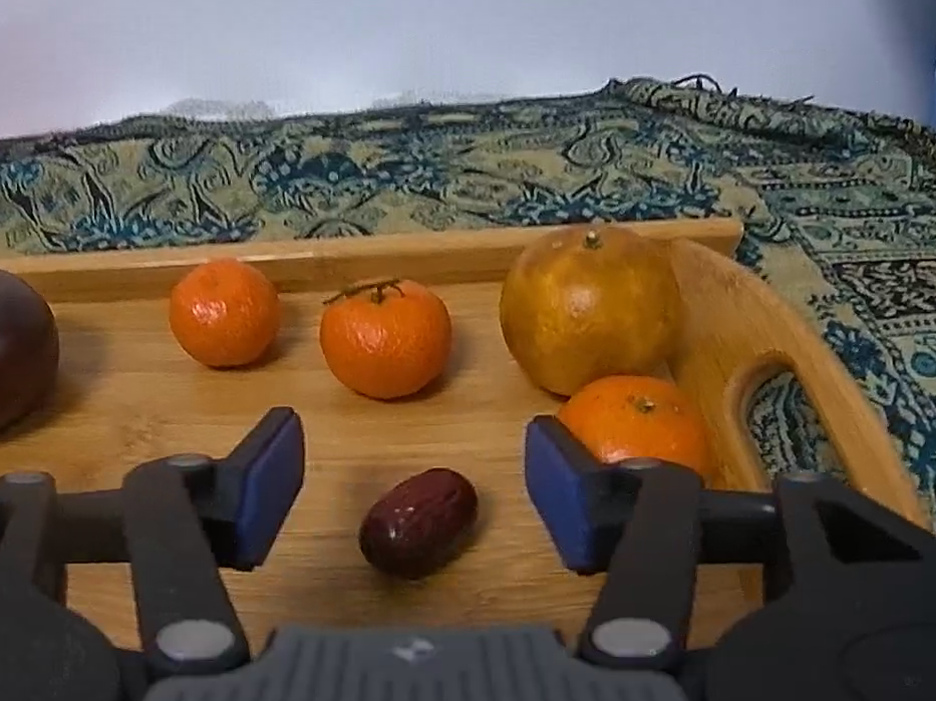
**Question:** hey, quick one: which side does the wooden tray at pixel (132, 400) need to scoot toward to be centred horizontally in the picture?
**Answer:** right

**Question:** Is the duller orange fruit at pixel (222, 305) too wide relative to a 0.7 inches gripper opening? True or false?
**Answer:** true

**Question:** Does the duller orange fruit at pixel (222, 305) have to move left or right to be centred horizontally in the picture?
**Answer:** right

